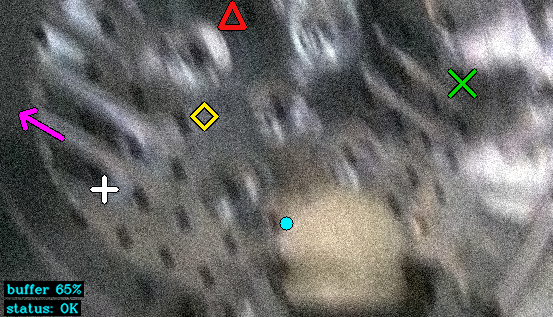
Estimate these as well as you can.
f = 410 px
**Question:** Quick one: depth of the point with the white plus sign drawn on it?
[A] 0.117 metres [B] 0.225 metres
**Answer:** B

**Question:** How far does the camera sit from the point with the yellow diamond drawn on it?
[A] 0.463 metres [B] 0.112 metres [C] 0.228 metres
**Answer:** C

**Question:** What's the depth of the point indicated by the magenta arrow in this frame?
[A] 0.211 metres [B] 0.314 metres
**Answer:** A

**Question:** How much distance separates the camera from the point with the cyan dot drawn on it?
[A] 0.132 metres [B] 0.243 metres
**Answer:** B

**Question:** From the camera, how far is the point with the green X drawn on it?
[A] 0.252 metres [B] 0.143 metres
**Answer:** A

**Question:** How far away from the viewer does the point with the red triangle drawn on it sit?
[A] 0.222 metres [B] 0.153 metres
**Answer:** A

